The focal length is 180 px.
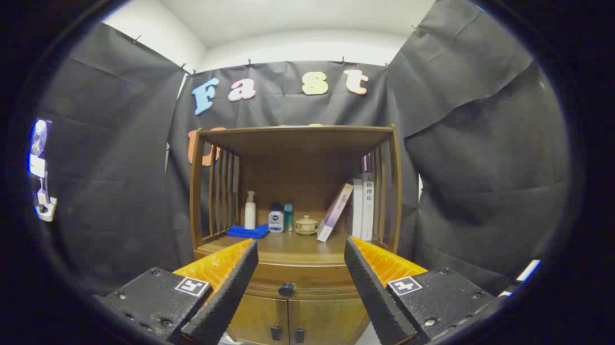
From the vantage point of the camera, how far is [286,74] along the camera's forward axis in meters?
1.162

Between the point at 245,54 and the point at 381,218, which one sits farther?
the point at 245,54

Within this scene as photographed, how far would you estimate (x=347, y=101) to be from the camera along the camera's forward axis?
109.7cm

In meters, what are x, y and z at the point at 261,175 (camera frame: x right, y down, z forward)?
(-0.197, 0.014, 0.770)

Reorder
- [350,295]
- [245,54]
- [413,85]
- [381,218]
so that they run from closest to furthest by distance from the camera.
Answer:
[350,295]
[381,218]
[413,85]
[245,54]

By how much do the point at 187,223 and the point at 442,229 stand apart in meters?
1.589

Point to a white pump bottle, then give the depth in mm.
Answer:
(250, 210), 707 mm

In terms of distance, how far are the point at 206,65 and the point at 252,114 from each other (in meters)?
1.386

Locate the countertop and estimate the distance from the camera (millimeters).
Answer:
(291, 247), 524 millimeters

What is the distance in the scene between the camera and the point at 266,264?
39.1cm

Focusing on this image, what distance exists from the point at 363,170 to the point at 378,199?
0.726 ft

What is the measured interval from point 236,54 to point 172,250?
7.613 ft

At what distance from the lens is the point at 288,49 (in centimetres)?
144.9

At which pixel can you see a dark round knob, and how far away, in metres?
[286,289], 0.358 metres

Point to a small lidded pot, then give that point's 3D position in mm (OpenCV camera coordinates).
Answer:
(306, 225), at (-1, 230, 662)

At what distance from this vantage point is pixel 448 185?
2.275ft

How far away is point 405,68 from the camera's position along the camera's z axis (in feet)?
2.841

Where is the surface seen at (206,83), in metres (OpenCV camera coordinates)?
(-0.832, -0.848, 1.158)

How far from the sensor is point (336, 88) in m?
1.120

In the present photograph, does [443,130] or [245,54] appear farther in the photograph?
[245,54]

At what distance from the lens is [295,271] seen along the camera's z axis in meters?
0.387

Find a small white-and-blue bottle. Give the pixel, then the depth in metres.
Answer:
(276, 218), 0.704 metres
